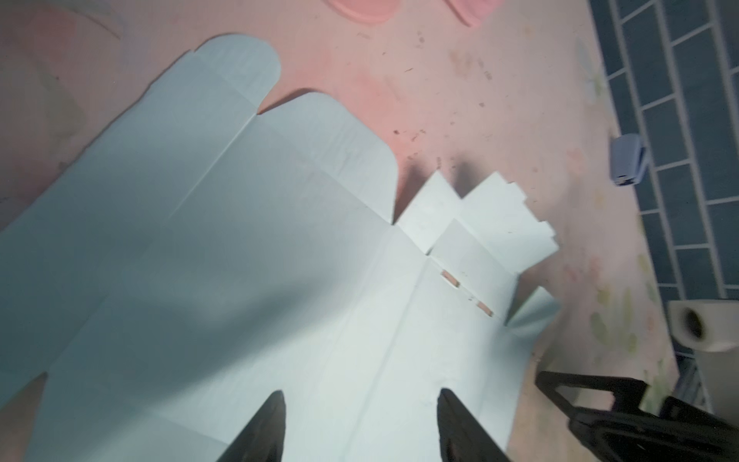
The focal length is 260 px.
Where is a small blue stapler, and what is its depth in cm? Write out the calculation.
Pixel: (627, 160)
Edge pixels: (631, 133), (631, 185)
Size in the image = 185 - 133 = 52 px
True size ≈ 6.6 cm
Distance = focal length · true size / size in the image = 260 · 6.6 / 52 = 33.0 cm
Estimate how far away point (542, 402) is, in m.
0.249
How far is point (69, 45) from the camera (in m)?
0.115
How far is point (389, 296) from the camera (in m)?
0.180
